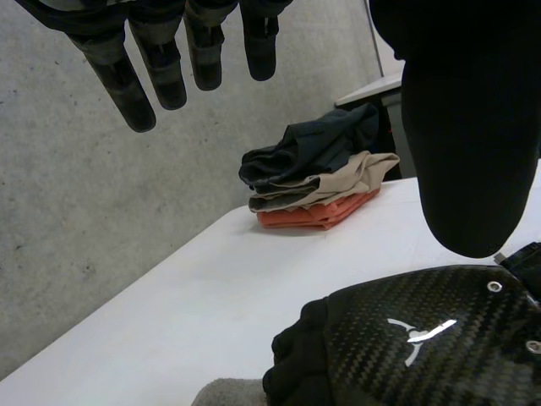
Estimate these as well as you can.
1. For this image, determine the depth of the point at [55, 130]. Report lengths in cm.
60.0 cm
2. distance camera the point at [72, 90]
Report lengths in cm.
63.3 cm
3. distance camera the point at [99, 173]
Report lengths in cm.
65.8 cm
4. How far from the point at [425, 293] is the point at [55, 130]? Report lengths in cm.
66.7 cm
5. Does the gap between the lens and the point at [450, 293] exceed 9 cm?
yes
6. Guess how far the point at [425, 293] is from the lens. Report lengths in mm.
161 mm
